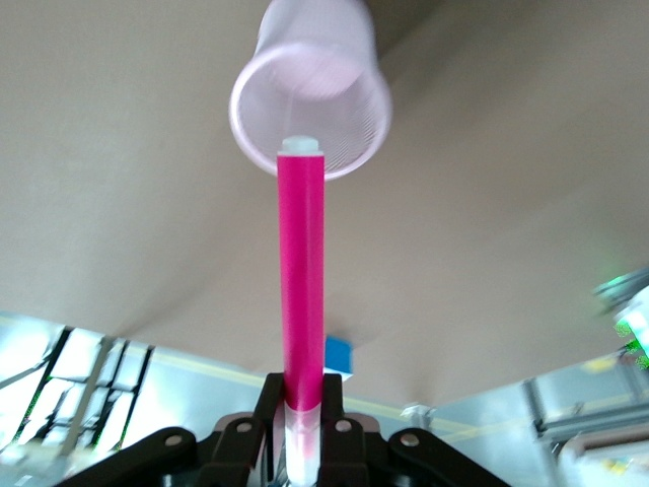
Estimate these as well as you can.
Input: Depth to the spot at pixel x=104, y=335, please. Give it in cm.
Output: 66.0 cm.
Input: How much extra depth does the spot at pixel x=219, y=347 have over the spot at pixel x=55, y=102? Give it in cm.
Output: 38.5 cm.
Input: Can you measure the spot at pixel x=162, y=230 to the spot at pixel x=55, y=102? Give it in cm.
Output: 16.4 cm.
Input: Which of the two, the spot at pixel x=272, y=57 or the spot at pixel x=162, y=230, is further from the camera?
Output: The spot at pixel x=162, y=230.
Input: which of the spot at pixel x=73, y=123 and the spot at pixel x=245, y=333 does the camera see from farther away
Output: The spot at pixel x=245, y=333.
